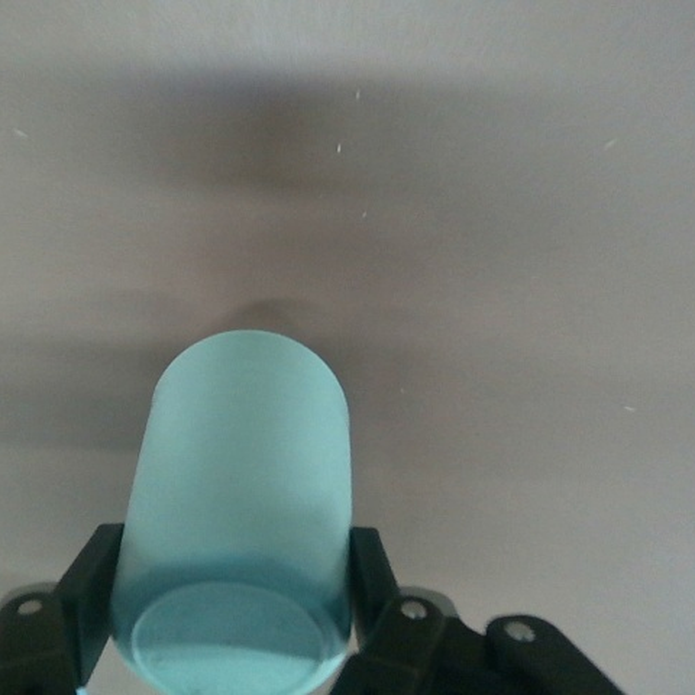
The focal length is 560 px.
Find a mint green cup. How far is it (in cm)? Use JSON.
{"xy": [232, 600], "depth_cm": 11.6}
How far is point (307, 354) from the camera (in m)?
0.179
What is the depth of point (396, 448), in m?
0.257
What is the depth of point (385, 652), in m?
0.099
